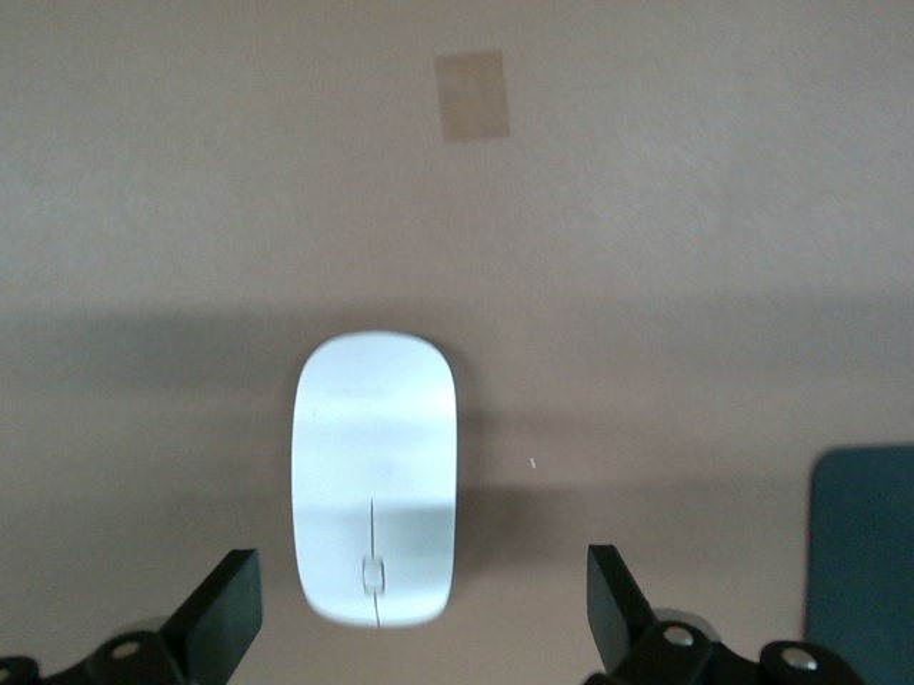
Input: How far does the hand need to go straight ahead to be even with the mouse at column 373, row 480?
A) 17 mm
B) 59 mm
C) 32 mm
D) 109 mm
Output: C
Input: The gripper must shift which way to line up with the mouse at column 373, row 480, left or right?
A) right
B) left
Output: B
